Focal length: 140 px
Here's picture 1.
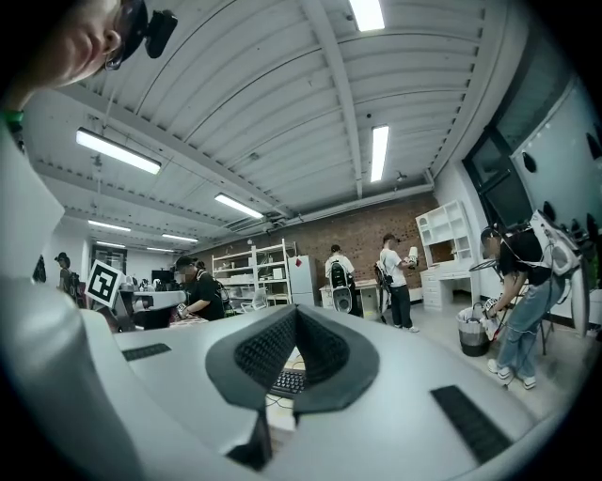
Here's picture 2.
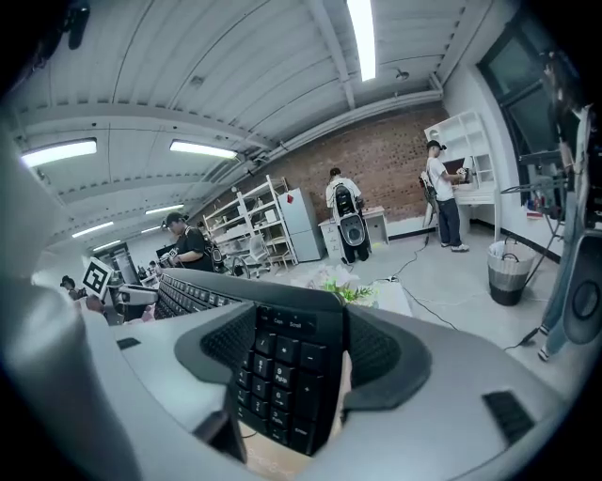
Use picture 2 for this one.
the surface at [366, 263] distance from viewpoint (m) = 2.16
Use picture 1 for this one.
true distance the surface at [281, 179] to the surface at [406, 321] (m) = 3.27
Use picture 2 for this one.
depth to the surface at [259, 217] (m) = 3.76
